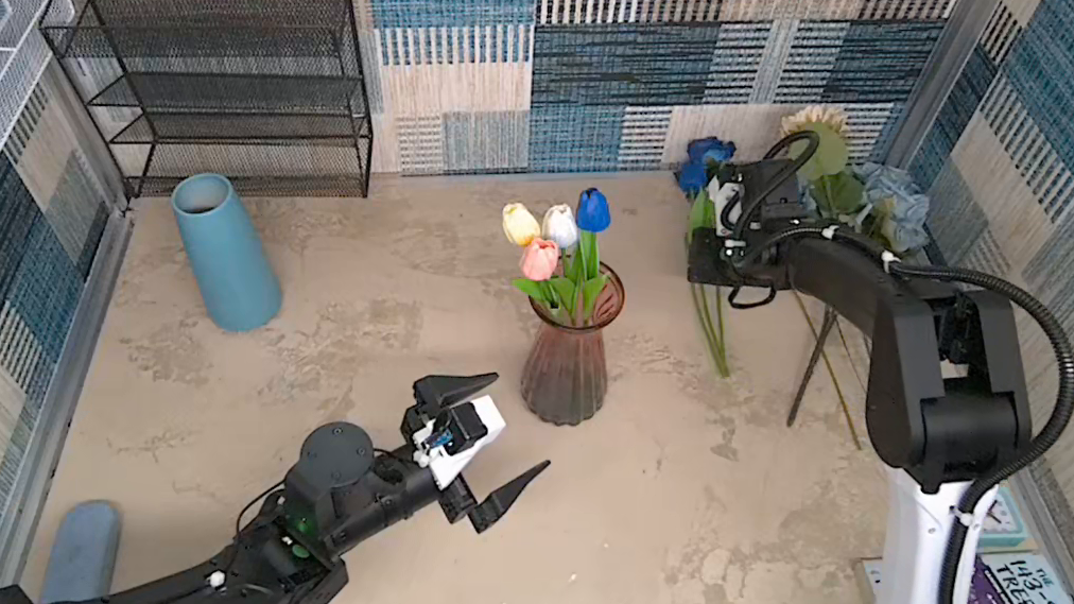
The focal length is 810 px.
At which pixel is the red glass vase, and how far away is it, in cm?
(564, 375), 102.0 cm
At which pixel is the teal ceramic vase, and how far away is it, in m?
(241, 291), 1.006 m
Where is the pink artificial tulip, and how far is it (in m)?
(540, 259), 0.742 m
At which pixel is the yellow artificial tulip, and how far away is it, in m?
(515, 219), 0.769 m
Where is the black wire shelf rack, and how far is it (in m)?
(246, 73), 1.130 m
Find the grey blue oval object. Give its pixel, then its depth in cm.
(83, 557), 83.8 cm
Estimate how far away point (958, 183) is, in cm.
112.3
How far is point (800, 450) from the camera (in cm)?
95.8
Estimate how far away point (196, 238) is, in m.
0.945
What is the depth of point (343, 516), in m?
0.642
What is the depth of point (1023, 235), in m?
0.992
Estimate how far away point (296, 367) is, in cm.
103.1
